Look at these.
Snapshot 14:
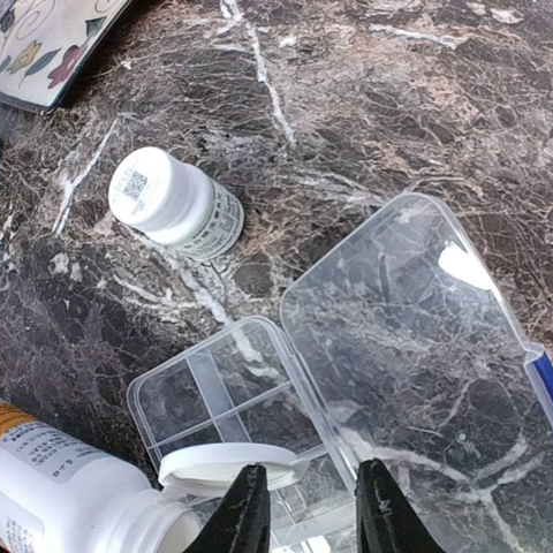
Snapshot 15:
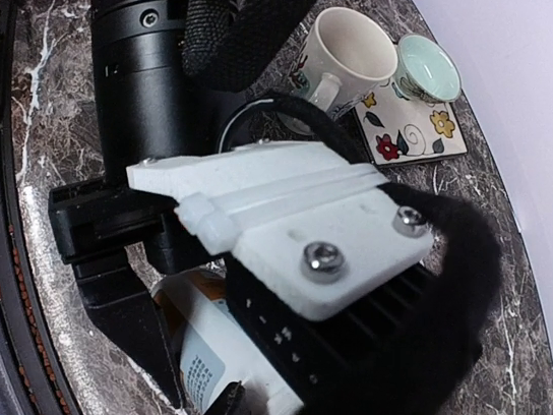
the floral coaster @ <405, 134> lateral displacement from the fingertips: Right by 128 mm
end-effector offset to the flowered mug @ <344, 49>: Right by 31 mm, up by 105 mm, forward by 325 mm
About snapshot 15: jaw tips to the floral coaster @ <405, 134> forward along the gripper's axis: 422 mm
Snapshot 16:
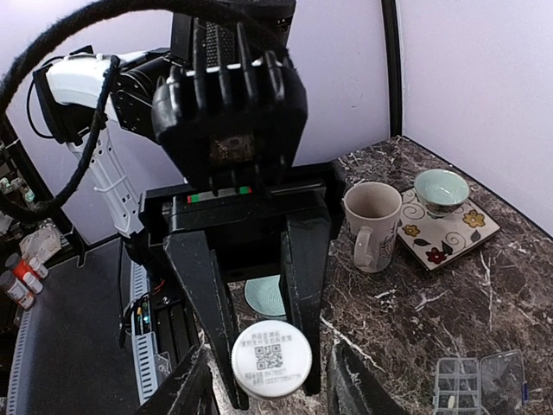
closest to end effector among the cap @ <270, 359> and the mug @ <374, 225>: The cap
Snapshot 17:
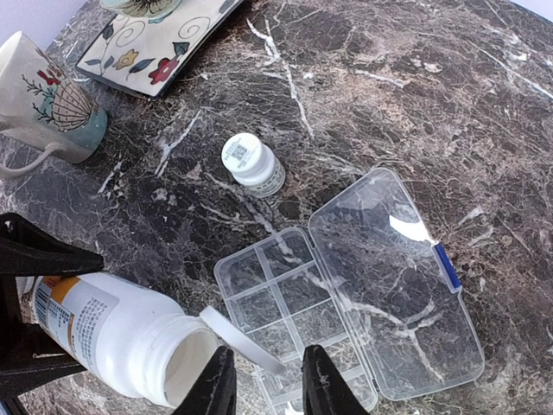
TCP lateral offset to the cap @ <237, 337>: Left by 10 mm
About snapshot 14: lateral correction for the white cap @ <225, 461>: Left
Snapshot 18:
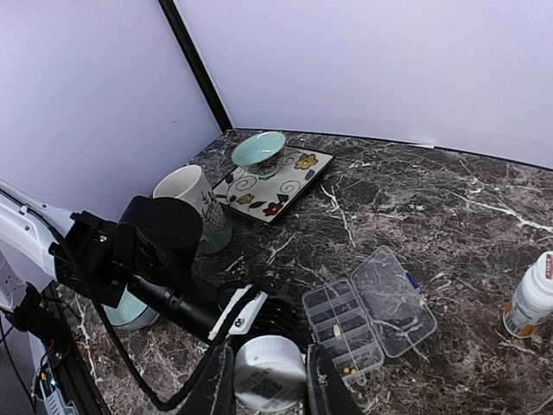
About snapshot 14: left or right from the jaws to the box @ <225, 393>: Left
